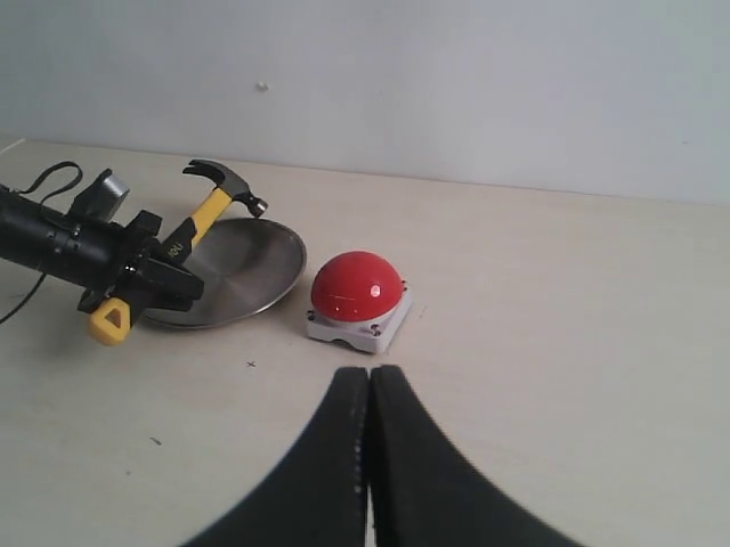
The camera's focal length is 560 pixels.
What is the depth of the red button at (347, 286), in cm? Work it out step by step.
True size ≈ 8.8 cm
Endpoints: (313, 286), (402, 286)
Apparent size = 402 - 313 = 89 px
Depth = focal length · true size / apparent size = 560 · 8.8 / 89 = 55.4 cm
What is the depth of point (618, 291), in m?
0.595
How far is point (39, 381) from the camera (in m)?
0.555
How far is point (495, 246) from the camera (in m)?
0.676
